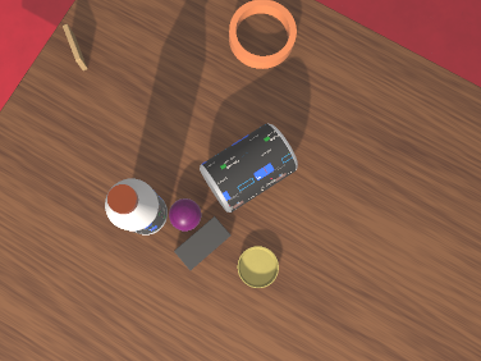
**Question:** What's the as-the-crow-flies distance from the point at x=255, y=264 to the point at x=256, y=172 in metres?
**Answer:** 0.132

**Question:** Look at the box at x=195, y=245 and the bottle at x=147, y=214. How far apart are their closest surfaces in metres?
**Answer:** 0.035

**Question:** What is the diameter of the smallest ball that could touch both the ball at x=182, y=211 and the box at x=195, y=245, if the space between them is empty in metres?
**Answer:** 0.005

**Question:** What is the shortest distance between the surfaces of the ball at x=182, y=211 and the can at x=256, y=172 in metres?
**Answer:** 0.026

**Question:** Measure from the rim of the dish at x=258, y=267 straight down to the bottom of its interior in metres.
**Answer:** 0.011

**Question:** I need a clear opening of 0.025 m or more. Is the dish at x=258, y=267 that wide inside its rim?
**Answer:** yes

